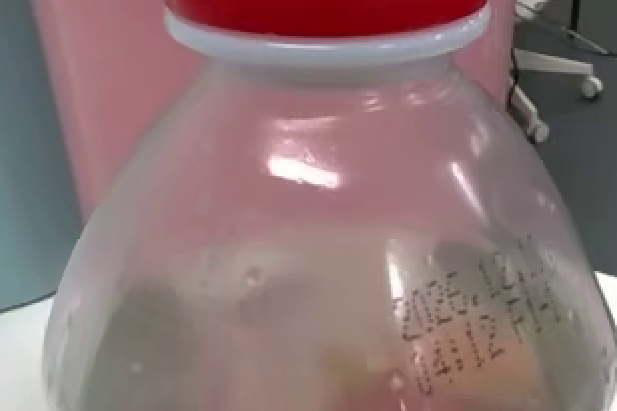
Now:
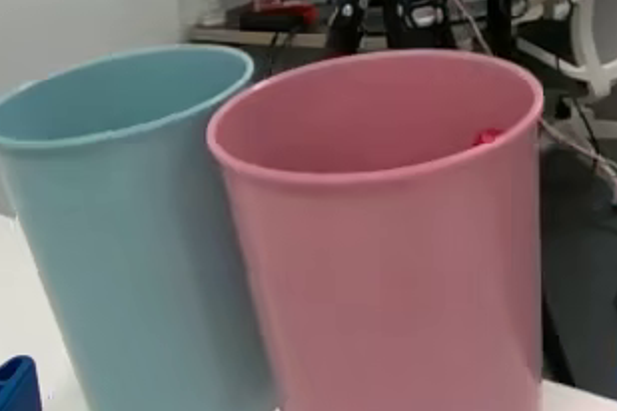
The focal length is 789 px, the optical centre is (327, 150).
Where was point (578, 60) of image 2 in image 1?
out of view
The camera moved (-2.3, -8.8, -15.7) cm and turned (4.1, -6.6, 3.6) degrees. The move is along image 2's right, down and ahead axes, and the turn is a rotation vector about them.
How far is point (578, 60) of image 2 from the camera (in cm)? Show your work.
Match in image 1: out of view, so can't triangulate
Depth by eye ≈ 218.5 cm
